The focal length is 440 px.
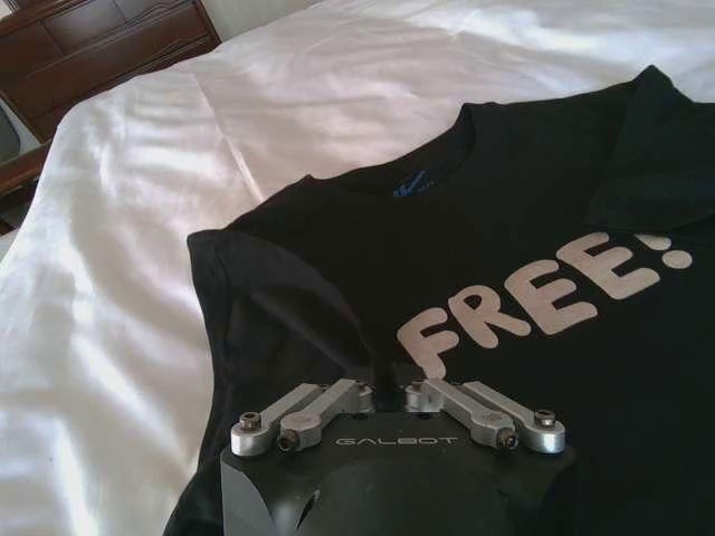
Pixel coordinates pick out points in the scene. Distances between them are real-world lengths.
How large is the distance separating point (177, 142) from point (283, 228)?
1.298 feet

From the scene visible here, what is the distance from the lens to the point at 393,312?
0.286 m

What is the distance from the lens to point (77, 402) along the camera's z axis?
1.040 ft

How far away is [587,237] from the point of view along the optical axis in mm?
283

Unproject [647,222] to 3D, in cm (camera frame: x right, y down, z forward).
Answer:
(17.7, -3.1, 26.9)

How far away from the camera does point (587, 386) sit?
0.698ft

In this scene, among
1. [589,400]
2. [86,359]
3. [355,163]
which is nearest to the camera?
[589,400]

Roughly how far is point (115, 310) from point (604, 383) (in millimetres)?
379

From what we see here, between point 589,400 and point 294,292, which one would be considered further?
point 294,292

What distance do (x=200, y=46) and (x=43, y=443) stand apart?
8.774ft

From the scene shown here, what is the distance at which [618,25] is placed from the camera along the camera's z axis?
19.29 inches

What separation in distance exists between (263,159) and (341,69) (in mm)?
259

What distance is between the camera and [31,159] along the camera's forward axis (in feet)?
3.883

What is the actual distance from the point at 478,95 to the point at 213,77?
0.645 meters

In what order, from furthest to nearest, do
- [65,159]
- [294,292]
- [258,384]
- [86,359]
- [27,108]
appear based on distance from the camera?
[27,108] → [65,159] → [86,359] → [294,292] → [258,384]

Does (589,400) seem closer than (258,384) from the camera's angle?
Yes

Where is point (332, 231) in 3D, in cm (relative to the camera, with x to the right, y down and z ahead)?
(-2.2, -3.4, 35.6)

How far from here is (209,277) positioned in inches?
13.89

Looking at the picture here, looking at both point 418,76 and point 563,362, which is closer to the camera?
point 563,362

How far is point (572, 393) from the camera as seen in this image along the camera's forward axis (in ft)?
0.697

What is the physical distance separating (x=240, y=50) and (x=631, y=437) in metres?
1.082

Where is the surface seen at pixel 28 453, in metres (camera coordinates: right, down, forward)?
(-0.222, 0.121, 0.292)

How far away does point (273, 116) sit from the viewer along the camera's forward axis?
2.021ft
